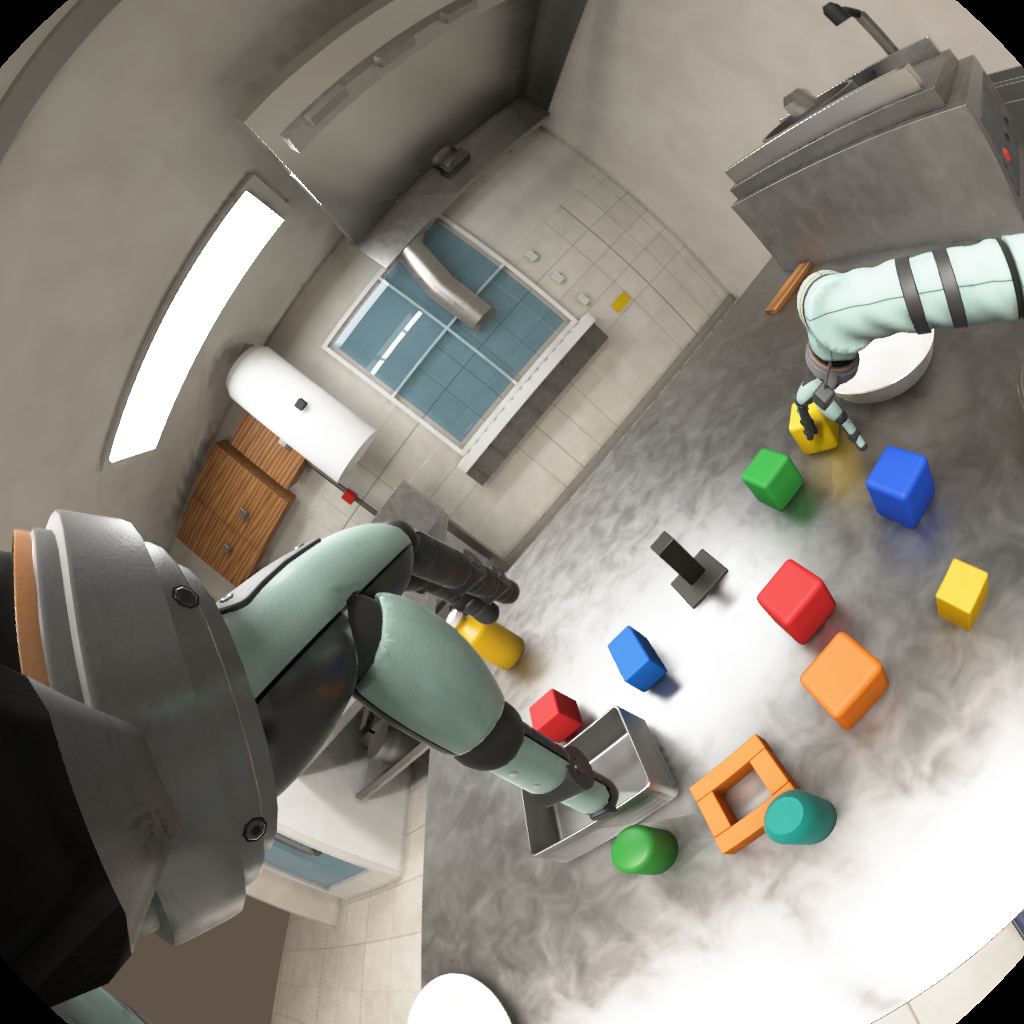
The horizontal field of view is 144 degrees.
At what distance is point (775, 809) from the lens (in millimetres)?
213

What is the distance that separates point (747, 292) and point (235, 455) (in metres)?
3.949

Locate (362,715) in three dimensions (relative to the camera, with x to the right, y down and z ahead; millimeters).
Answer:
(-1229, 1673, 2922)

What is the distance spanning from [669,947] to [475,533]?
11.999 feet

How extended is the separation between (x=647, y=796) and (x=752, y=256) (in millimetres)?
3785

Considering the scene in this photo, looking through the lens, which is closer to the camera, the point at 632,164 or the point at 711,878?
the point at 711,878

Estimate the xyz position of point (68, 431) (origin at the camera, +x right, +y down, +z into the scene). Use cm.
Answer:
(-250.0, -45.4, 128.4)

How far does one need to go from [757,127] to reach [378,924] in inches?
218.77

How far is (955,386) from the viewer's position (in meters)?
0.302

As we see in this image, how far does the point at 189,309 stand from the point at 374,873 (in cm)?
372.2

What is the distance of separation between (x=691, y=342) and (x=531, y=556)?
3241 mm

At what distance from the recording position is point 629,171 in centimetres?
262.0

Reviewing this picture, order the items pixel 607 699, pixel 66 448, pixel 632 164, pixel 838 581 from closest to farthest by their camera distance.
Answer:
pixel 838 581 → pixel 607 699 → pixel 66 448 → pixel 632 164

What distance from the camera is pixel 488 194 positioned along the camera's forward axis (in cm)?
286.1

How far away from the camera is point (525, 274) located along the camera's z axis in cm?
314.1

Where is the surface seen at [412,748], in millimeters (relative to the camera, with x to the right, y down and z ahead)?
(-583, 1385, 2070)

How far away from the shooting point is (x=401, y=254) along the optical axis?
2794 mm

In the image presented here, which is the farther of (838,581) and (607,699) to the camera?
(607,699)

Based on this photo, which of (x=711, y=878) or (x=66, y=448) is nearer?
(x=711, y=878)

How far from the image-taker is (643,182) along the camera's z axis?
8.695ft

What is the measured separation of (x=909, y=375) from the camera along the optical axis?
0.343 meters

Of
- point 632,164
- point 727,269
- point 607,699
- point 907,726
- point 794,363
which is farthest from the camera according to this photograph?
point 727,269

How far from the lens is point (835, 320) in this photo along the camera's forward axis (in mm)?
261
